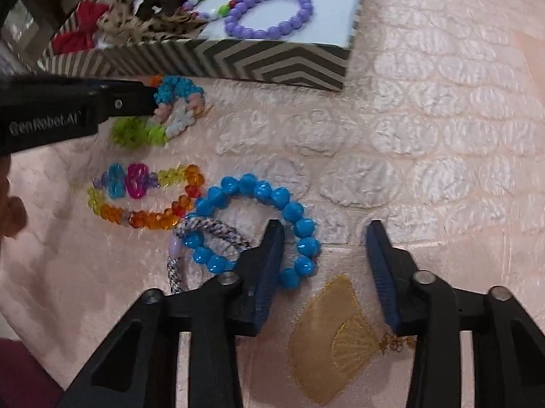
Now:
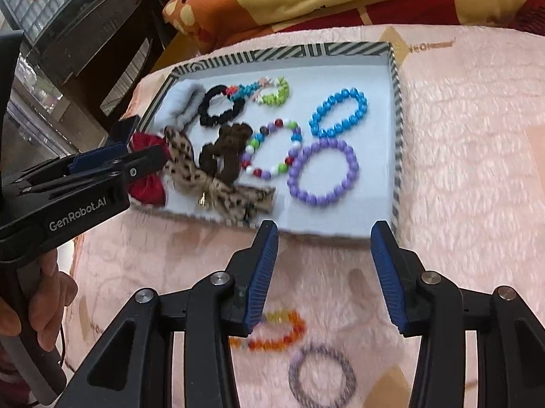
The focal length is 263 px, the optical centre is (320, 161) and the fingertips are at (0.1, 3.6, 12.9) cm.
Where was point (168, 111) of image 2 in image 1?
out of view
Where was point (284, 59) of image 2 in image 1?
out of view
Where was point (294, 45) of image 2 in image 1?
out of view
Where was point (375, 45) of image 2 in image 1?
out of view
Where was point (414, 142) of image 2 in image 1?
[384, 4]
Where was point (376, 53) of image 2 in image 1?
out of view
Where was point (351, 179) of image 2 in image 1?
[302, 18]
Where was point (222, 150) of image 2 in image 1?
out of view
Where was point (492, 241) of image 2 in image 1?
[482, 118]
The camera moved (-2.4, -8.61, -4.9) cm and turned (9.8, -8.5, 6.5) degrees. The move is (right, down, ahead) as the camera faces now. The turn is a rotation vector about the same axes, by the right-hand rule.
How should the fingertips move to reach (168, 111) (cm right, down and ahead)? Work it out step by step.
Match in image 1: out of view, so can't triangulate
Depth ~ 28.5 cm
Right of the camera ~ -19.0 cm
Down from the camera ~ -6.3 cm
Offset = (right, down, depth) - fingertips = (-19.0, -6.3, 28.5) - (0.1, 3.6, 12.9) = (-19.1, -9.9, 15.6) cm
Between the fingers? no
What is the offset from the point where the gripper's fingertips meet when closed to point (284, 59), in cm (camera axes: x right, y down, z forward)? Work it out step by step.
Match in image 1: out of view, so can't triangulate
Depth ~ 32.0 cm
Right of the camera ~ -4.7 cm
Down from the camera ~ -13.3 cm
Offset = (right, down, depth) - fingertips = (-4.7, -13.3, 32.0) - (0.1, 3.6, 12.9) = (-4.8, -16.9, 19.1) cm
Between the fingers? no
